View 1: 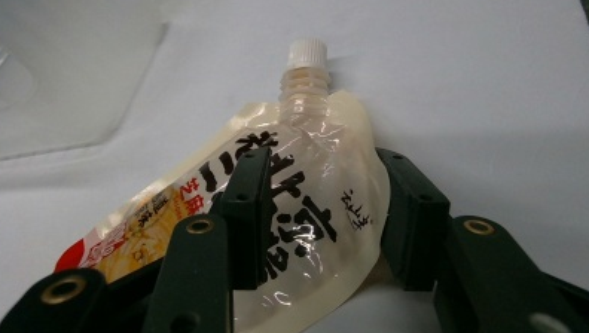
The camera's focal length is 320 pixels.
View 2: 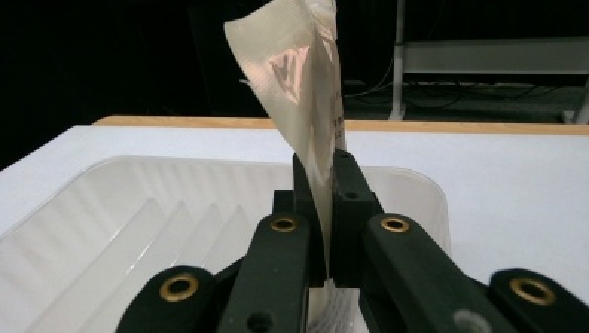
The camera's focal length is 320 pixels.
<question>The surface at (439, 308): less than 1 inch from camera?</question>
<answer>No.</answer>
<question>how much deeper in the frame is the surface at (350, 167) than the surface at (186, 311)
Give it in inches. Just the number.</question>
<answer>2</answer>
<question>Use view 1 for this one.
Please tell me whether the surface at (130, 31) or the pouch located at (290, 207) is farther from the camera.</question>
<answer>surface at (130, 31)</answer>
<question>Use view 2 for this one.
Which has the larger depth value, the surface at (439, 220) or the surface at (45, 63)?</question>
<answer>surface at (45, 63)</answer>
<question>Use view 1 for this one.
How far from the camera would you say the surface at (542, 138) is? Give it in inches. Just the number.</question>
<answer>4</answer>
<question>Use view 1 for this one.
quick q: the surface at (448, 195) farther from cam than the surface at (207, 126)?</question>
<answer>No.</answer>
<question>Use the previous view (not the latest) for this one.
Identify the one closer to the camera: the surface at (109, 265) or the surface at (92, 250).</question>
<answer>surface at (109, 265)</answer>
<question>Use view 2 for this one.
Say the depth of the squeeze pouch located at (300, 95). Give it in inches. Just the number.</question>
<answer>3</answer>
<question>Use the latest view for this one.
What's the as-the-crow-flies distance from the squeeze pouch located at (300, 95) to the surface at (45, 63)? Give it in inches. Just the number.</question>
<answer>51</answer>
